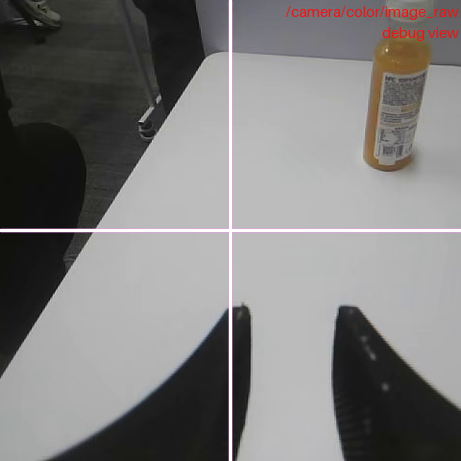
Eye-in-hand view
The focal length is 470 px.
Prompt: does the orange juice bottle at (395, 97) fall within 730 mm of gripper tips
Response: Yes.

